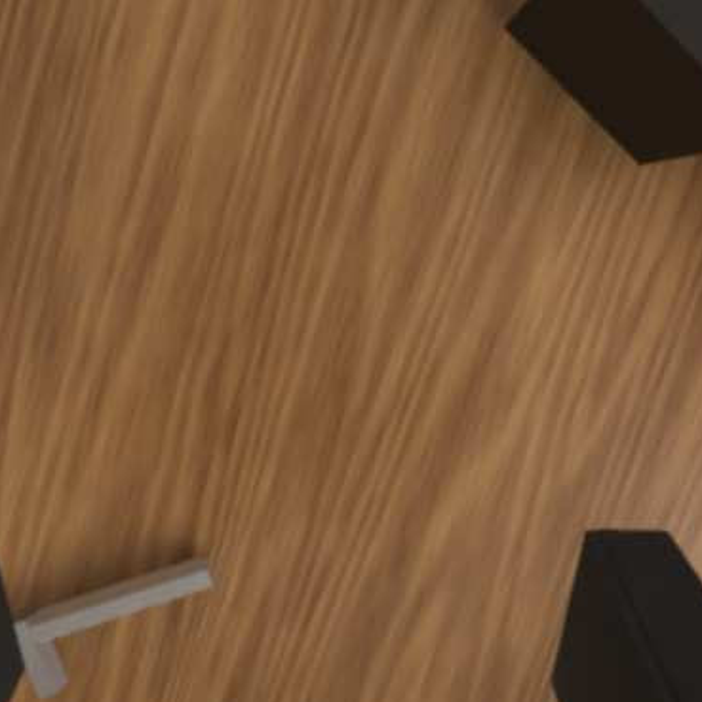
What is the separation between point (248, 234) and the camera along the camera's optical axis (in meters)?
0.109

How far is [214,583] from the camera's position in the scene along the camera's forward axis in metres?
0.115

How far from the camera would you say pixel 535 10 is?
97 millimetres

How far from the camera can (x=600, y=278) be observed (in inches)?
4.58

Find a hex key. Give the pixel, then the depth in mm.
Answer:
(97,611), 112 mm

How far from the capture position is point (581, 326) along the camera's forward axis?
117 mm

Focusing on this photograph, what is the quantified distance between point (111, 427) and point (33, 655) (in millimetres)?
39

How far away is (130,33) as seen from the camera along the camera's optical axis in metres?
0.103

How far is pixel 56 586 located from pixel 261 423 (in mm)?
44

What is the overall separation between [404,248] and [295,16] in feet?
0.126

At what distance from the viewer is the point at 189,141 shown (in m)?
0.106

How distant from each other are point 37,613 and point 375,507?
2.26 inches

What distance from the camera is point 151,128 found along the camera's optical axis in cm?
10.5

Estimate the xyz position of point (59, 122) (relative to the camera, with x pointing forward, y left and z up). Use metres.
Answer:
(0.104, 0.043, 0.034)

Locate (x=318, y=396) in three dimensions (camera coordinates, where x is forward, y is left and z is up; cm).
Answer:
(11.5, 0.5, -0.7)
